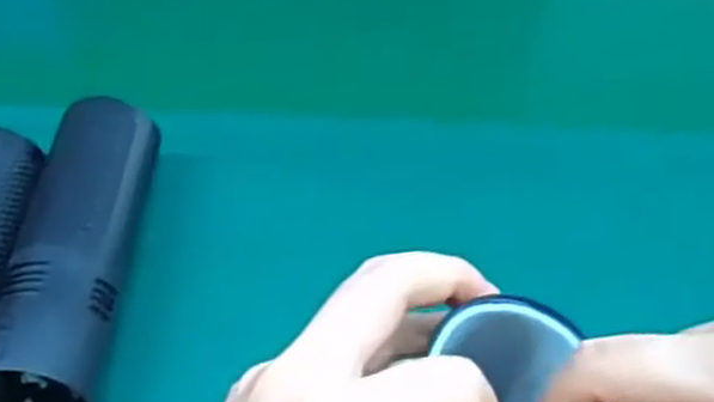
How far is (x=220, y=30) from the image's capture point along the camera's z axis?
210.1cm

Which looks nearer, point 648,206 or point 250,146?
point 648,206

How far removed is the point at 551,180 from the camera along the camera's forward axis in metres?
1.837

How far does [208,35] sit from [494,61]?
0.738 meters

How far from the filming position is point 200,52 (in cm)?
209.7

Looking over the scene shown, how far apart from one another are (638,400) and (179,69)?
1940 millimetres

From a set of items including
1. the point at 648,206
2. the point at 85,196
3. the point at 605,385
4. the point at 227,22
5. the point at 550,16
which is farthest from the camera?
the point at 550,16

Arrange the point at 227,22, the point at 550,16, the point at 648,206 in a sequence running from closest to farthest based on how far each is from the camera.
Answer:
the point at 648,206 → the point at 227,22 → the point at 550,16

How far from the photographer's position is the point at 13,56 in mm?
2010

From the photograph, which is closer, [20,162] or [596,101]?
[20,162]

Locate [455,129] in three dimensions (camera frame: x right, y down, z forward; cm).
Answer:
(24.8, -18.0, 237.8)

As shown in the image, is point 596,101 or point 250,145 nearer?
point 250,145

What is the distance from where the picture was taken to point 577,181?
1.793 metres

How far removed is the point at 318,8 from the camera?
2171 mm

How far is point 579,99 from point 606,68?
0.338 feet

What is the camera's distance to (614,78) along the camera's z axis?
7.845 feet

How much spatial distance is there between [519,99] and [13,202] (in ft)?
6.708

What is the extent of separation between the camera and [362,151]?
7.165 ft

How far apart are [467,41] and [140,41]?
0.817 meters

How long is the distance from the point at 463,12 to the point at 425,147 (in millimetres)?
378

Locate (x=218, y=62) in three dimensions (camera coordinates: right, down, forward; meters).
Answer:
(-0.312, -0.311, 2.101)

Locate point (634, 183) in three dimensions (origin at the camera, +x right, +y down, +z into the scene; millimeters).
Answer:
(500, -32, 1707)

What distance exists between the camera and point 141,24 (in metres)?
2.095
